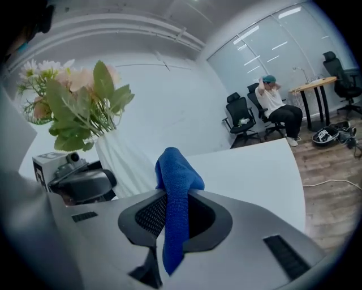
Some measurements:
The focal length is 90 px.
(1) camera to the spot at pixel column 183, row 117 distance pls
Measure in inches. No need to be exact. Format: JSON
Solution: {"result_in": 45}
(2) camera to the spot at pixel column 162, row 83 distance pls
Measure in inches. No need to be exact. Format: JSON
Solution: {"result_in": 42}
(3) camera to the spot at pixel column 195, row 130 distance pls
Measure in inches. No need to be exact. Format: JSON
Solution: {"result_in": 48}
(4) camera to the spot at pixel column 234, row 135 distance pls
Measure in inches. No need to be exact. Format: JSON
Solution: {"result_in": 78}
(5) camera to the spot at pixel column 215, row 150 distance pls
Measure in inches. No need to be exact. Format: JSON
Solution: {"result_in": 55}
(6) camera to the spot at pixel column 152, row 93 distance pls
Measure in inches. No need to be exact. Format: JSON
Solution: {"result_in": 37}
